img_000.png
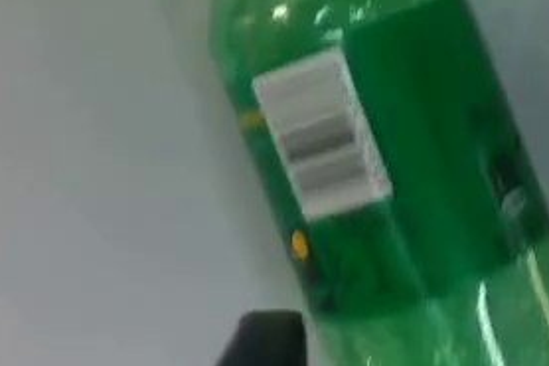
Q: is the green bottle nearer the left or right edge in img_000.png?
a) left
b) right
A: b)
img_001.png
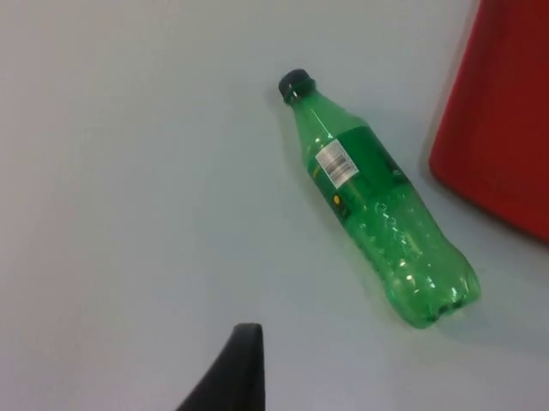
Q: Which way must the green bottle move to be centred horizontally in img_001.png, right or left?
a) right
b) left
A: b)
